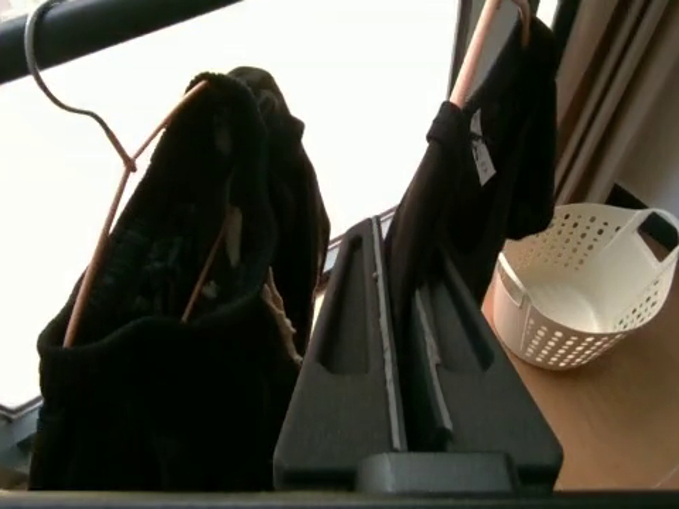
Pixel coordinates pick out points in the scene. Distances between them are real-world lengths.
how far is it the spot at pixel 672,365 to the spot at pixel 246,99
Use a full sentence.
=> The actual distance between the spot at pixel 672,365 and the spot at pixel 246,99 is close to 138 cm.
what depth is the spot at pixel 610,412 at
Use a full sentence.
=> The spot at pixel 610,412 appears at a camera distance of 117 cm.
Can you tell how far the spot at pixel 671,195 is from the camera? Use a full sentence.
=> The spot at pixel 671,195 is at a depth of 130 cm.
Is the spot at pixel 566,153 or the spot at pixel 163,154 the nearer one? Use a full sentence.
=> The nearer to the camera, of the spot at pixel 566,153 and the spot at pixel 163,154, is the spot at pixel 163,154.
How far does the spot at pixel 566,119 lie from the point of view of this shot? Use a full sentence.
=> Seen from the camera, the spot at pixel 566,119 lies at a depth of 125 cm.
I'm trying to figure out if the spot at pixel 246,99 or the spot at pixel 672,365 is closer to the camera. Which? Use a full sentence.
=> Between the spot at pixel 246,99 and the spot at pixel 672,365, the lens is nearest to the spot at pixel 246,99.
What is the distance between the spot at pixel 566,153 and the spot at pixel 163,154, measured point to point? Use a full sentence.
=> The spot at pixel 566,153 and the spot at pixel 163,154 are 130 cm apart.
